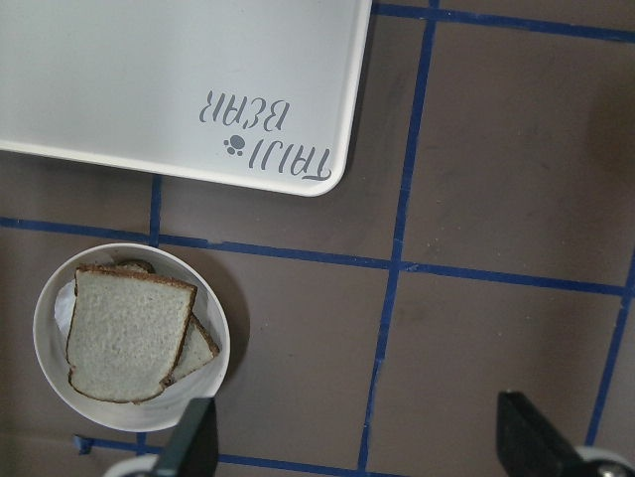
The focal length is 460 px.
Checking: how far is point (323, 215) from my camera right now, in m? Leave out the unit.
0.458
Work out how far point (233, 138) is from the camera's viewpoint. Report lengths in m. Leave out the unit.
0.446
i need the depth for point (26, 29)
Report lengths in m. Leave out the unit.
0.434
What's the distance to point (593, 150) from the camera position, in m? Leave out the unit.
0.440
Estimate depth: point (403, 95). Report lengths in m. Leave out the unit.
0.436
